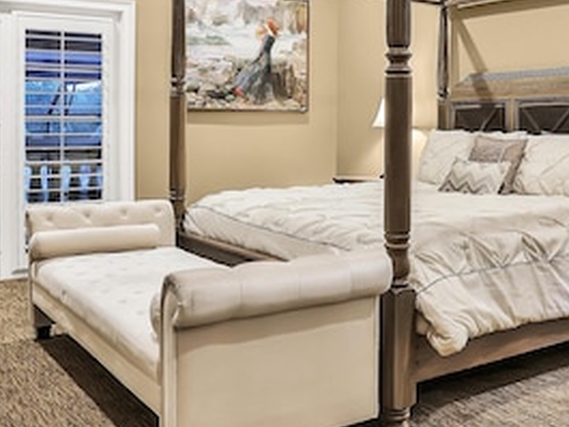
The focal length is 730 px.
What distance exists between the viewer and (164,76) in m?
6.17

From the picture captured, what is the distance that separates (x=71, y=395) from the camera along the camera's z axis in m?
3.30

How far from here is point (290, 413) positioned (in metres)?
2.61

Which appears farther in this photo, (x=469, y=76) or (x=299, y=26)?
(x=299, y=26)

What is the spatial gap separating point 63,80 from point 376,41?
2.73 m

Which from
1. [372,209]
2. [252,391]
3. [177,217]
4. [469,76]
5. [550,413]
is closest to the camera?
[252,391]

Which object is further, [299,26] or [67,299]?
[299,26]

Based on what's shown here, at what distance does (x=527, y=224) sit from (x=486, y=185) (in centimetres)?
121

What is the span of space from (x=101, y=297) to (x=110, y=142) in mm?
3047

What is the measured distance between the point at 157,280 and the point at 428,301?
128cm

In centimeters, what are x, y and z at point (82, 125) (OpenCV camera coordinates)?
(-160, -72, 590)

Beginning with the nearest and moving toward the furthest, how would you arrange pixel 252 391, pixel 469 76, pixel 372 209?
pixel 252 391 < pixel 372 209 < pixel 469 76

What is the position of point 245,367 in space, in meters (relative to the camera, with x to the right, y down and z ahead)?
(-0.12, 0.50, 2.50)

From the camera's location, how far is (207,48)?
6336 millimetres

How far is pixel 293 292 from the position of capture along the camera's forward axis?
2496 mm

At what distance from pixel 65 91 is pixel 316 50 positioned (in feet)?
7.90

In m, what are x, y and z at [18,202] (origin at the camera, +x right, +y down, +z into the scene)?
(-2.00, -0.10, 5.66)

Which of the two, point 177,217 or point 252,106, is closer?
point 177,217

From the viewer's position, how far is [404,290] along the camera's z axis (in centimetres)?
283

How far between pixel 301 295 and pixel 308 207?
1.36 metres

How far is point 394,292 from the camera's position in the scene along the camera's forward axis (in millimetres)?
2817

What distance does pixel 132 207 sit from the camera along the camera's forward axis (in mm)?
4372

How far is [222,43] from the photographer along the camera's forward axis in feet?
21.0
